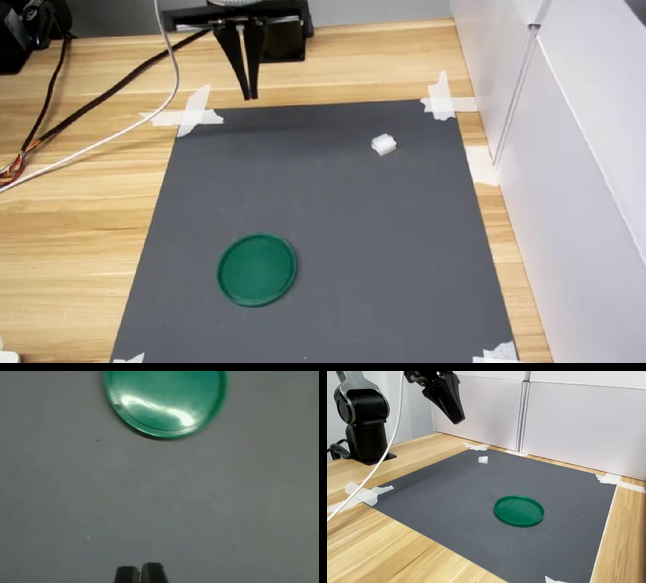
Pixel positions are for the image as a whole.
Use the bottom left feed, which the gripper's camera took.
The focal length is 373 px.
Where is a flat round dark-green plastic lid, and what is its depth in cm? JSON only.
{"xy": [165, 386], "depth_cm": 26.9}
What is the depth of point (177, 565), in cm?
25.7
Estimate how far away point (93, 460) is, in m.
0.260
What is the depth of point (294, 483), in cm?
27.1
